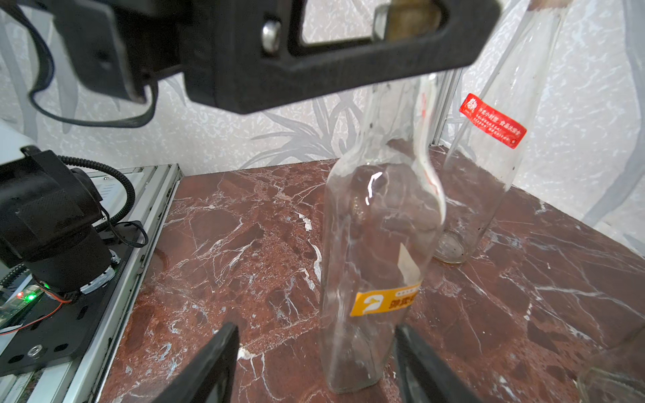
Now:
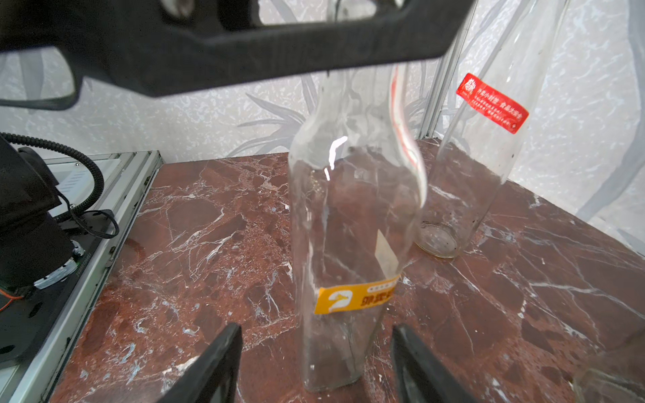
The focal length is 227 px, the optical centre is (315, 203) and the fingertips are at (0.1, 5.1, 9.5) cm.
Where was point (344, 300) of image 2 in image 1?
[375, 303]
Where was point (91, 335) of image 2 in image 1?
[132, 335]
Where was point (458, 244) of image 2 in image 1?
[465, 250]
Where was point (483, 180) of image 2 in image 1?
[488, 187]
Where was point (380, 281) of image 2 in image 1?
[406, 287]
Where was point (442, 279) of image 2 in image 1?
[450, 284]
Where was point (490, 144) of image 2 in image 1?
[495, 152]
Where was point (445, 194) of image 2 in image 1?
[452, 201]
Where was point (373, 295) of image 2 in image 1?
[399, 298]
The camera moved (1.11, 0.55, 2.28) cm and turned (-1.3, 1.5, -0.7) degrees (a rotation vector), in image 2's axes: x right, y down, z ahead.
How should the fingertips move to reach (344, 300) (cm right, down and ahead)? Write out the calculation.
Same point in image 1: (375, 303)
Lens distortion: small, but non-square pixels can throw off triangulation
Depth ≈ 10.7 cm
Right of the camera ≈ 1.4 cm
Down from the camera ≈ 4.3 cm
From the fingertips = (right, down, depth) - fingertips = (1.4, 4.3, 10.7) - (0.1, 5.1, 9.5) = (1.3, -0.8, 1.2) cm
Is that point where the fingertips would close? maybe
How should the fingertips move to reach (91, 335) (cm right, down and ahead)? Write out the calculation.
Same point in image 1: (132, 335)
Lens distortion: small
Corrected for the turn = (132, 335) rotated by (1.3, -1.5, 0.7) degrees = (123, 329)
Shift in x = 123 - 91 = 32 px
Pixels from centre = 123 - 315 = -192 px
Depth = (focal length * move right - pixels from centre * move ahead) / shift = (227 * 1.11 - (-192) * 2.28) / 32 = (251.97 - (-437.76)) / 32 = 689.73 / 32 = 21.6 cm
Right of the camera ≈ -21.4 cm
Down from the camera ≈ 11.8 cm
From the fingertips = (right, down, depth) - fingertips = (-21.4, 11.8, 21.6) - (0.1, 5.1, 9.5) = (-21.5, 6.7, 12.1) cm
Is that point where the fingertips would close? no
